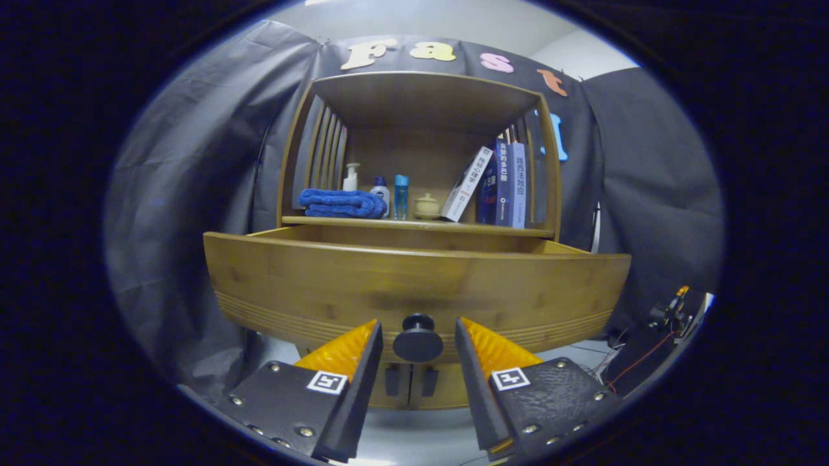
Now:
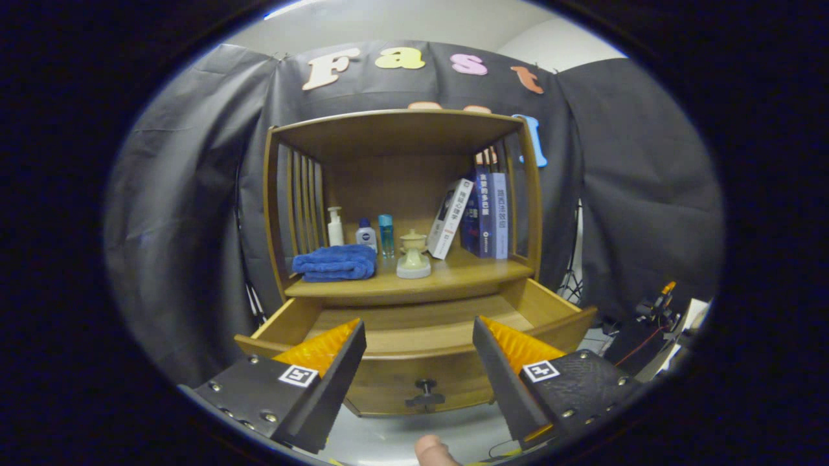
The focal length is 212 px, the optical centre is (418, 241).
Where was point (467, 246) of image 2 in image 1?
[482, 217]
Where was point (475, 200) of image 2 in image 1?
[493, 168]
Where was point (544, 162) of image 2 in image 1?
[565, 156]
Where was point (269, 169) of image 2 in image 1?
[304, 106]
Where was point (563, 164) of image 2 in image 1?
[584, 163]
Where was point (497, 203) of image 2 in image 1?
[515, 170]
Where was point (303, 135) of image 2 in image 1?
[339, 88]
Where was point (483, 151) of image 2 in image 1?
[504, 131]
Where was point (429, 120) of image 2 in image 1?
[455, 86]
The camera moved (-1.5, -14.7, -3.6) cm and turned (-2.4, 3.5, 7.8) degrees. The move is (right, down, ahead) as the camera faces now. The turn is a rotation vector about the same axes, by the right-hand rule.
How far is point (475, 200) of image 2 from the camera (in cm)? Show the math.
In image 1: (493, 168)
Lens distortion: too large to triangulate
Depth by eye ≈ 56.2 cm
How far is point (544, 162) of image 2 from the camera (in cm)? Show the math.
In image 1: (565, 156)
Lens distortion: too large to triangulate
Depth by eye ≈ 78.3 cm
